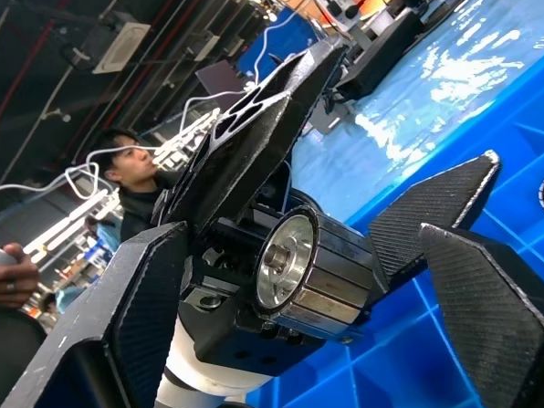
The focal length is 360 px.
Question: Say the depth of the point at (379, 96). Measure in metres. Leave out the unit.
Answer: 0.675

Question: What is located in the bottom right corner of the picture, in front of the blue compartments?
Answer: It is a black gripper finger with a ridged, textured surface.

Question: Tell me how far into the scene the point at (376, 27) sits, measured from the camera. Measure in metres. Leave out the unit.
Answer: 0.986

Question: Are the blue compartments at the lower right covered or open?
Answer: Open

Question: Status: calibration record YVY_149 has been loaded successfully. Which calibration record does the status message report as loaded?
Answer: YVY_149

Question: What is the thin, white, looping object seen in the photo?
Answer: It is a white cable.

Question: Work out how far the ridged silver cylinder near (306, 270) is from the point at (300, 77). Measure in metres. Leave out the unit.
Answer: 0.051

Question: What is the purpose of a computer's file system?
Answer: It organises how data is stored on and retrieved from a storage device.

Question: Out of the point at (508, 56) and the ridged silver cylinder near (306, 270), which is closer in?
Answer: ridged silver cylinder near (306, 270)

